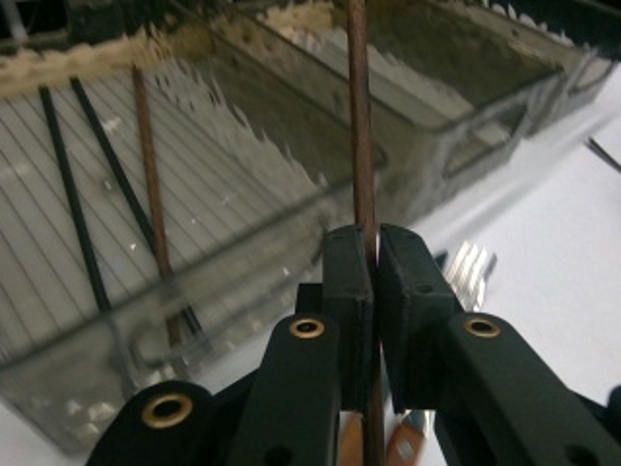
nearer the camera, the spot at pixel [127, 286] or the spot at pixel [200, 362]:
the spot at pixel [200, 362]
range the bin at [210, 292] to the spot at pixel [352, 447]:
82 mm
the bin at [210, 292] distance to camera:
145 mm
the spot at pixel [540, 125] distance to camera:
347 mm
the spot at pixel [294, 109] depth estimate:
212 mm
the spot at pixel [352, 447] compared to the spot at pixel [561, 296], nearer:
the spot at pixel [352, 447]
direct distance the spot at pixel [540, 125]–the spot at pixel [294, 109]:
246 mm
